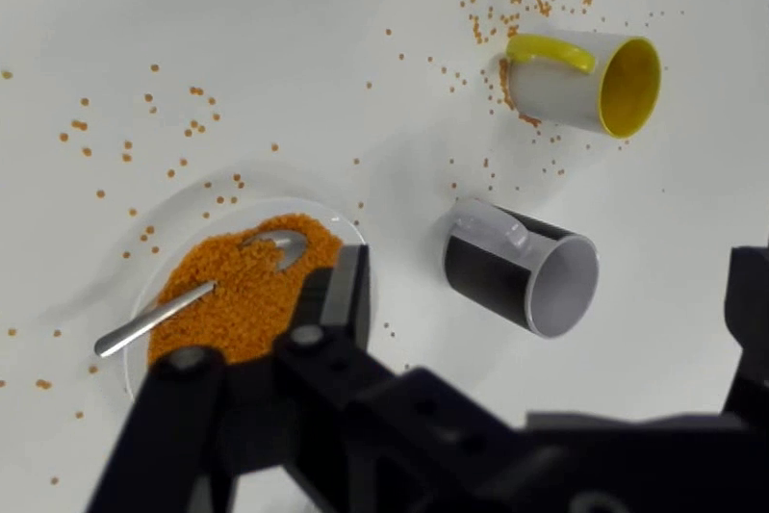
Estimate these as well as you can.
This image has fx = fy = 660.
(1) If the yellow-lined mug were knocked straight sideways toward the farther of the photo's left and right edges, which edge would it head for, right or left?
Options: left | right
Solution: left
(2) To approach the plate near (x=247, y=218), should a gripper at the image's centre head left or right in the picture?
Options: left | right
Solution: left
